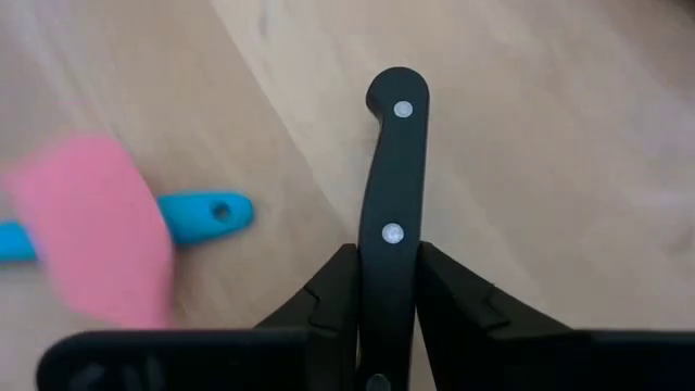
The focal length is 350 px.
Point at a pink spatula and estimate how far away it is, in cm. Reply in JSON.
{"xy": [92, 227], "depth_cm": 11.2}
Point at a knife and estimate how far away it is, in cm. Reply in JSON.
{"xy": [395, 206], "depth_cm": 9.8}
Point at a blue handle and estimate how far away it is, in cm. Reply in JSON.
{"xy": [206, 213], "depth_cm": 12.2}
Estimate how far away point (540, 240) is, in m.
0.129
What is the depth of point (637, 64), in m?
0.148
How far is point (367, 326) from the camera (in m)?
0.090
